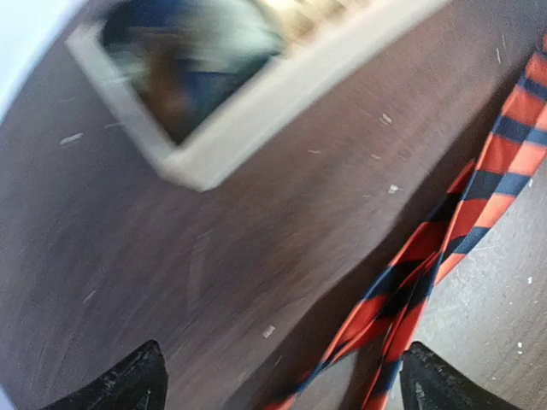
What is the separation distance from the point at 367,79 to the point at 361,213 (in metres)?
0.104

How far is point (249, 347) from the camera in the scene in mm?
187

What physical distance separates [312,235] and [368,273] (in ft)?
0.151

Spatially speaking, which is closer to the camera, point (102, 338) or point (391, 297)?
point (391, 297)

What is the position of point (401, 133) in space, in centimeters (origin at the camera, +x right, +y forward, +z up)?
(8.7, 19.0, 5.8)

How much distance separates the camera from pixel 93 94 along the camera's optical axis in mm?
236

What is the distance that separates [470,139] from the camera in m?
0.183

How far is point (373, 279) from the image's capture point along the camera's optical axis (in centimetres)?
18.2

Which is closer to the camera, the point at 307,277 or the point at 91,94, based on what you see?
the point at 307,277

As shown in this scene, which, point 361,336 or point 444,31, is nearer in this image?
point 361,336

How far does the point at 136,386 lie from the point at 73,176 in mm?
235

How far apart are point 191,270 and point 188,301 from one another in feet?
0.078

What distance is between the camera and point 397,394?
168 mm

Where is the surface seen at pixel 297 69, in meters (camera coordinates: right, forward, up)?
(0.012, 0.192, 0.105)

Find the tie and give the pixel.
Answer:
[427,257]

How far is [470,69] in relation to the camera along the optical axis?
0.188 meters

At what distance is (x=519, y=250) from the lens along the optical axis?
16.7 cm

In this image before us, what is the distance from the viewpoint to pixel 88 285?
210 mm
